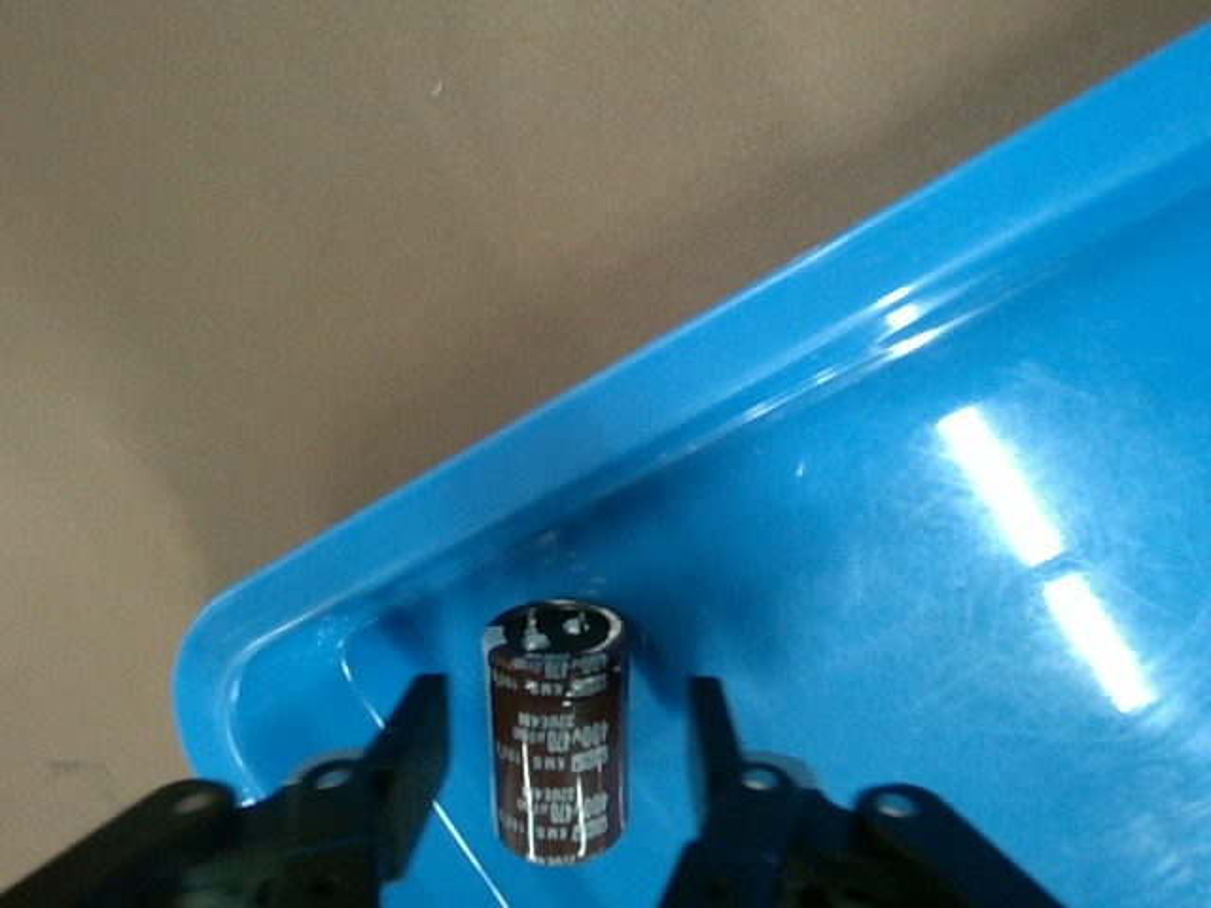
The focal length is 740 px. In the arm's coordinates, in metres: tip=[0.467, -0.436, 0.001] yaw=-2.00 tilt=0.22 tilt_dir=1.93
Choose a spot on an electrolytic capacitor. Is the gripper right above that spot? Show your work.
Electrolytic capacitor: at (555, 731)
Going straight down, the gripper lands at: (565, 739)
Gap right in the picture: about 0.004 m
Gap up in the picture: about 0.020 m
Picture right, in the arm's axes = (cos(yaw), sin(yaw)) = (cos(-2.00), sin(-2.00)) = (-0.416, -0.909)
Picture up, in the arm's axes = (-sin(yaw), cos(yaw)) = (0.909, -0.416)
Move = gap right * picture right + gap up * picture up = 0.004 * (-0.416, -0.909) + 0.020 * (0.909, -0.416) = (0.017, -0.012) m
Target = tip + move = (0.467, -0.436) + (0.017, -0.012) = (0.484, -0.448) m
Distance to move = sqrt(0.017^2 + (-0.012)^2) = 0.021 m
Lined up (within 0.02 m)? 0.021 >= 0.02, so no
